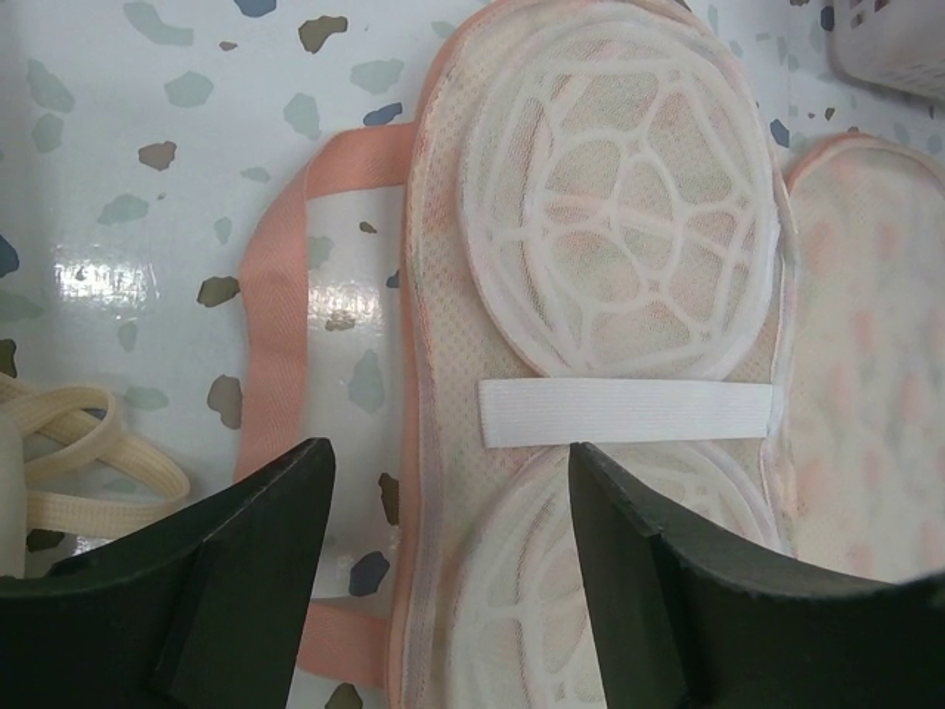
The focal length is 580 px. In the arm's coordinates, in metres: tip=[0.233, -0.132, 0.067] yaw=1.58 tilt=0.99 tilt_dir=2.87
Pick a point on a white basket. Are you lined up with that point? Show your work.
White basket: pixel (891, 40)
Where the gripper would land if it went straight down: (408, 445)
Offset right in the image ≈ 0.232 m
Offset up in the image ≈ 0.189 m
Image right, in the arm's axes = (cos(yaw), sin(yaw)) = (cos(1.58), sin(1.58)) = (-0.009, 1.000)
Image up, in the arm's axes = (-sin(yaw), cos(yaw)) = (-1.000, -0.009)
Move = offset right · image right + offset up · image up = 0.232 · (-0.009, 1.000) + 0.189 · (-1.000, -0.009) = (-0.191, 0.230) m
Target = tip + move = (0.233, -0.132) + (-0.191, 0.230) = (0.042, 0.098) m
Length of the move = √((-0.191)² + 0.230²) = 0.299 m
Lined up (within 0.02 m)? 0.299 ≥ 0.02, so no
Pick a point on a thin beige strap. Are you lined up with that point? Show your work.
Thin beige strap: pixel (53, 414)
Where the gripper would land if it went straight down: (408, 445)
Offset right in the image ≈ -0.097 m
Offset up in the image ≈ 0.010 m
Image right, in the arm's axes = (cos(yaw), sin(yaw)) = (cos(1.58), sin(1.58)) = (-0.009, 1.000)
Image up, in the arm's axes = (-sin(yaw), cos(yaw)) = (-1.000, -0.009)
Move = offset right · image right + offset up · image up = -0.097 · (-0.009, 1.000) + 0.010 · (-1.000, -0.009) = (-0.009, -0.097) m
Target = tip + move = (0.233, -0.132) + (-0.009, -0.097) = (0.224, -0.229) m
Length of the move = √((-0.009)² + (-0.097)²) = 0.097 m
Lined up (within 0.02 m)? 0.097 ≥ 0.02, so no
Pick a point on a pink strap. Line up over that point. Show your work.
Pink strap: pixel (343, 646)
Where the gripper would land if it went straight down: (408, 445)
Offset right in the image ≈ -0.018 m
Offset up in the image ≈ -0.064 m
Image right, in the arm's axes = (cos(yaw), sin(yaw)) = (cos(1.58), sin(1.58)) = (-0.009, 1.000)
Image up, in the arm's axes = (-sin(yaw), cos(yaw)) = (-1.000, -0.009)
Move = offset right · image right + offset up · image up = -0.018 · (-0.009, 1.000) + (-0.064) · (-1.000, -0.009) = (0.064, -0.017) m
Target = tip + move = (0.233, -0.132) + (0.064, -0.017) = (0.297, -0.149) m
Length of the move = √(0.064² + (-0.017)²) = 0.066 m
Lined up to begin with (within 0.02 m)? 0.066 ≥ 0.02, so no
